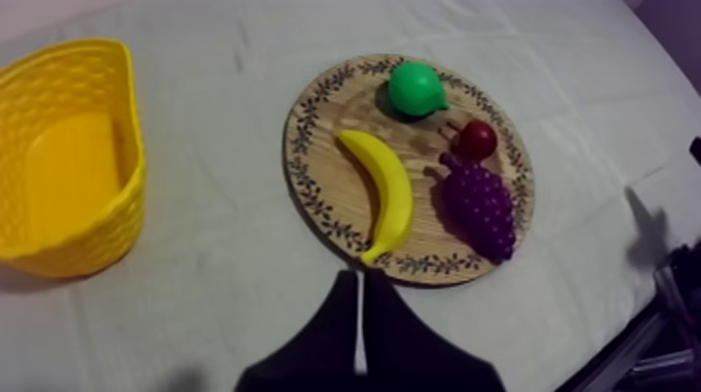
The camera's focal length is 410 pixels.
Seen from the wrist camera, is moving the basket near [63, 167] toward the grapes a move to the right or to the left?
right

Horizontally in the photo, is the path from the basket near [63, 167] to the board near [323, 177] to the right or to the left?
right

